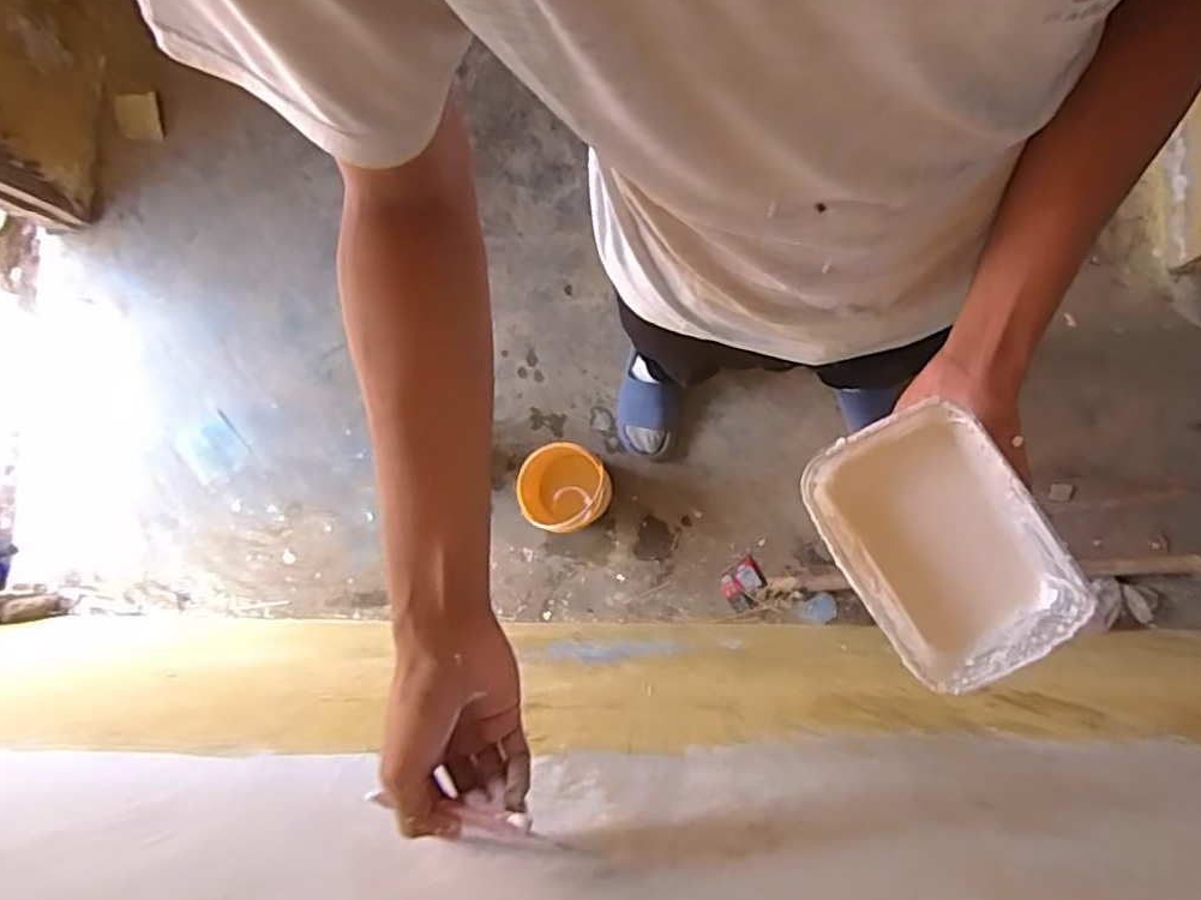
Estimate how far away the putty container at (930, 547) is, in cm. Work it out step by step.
Edges: (868, 427), (1027, 667)
Real size ≈ 18.8 cm
Size in the image = √((1027 - 868)² + (667 - 427)²) = 288 px
Focal length ≈ 730 px
Distance = focal length × real size / size in the image = 730 × 18.8 / 288 = 47.7 cm
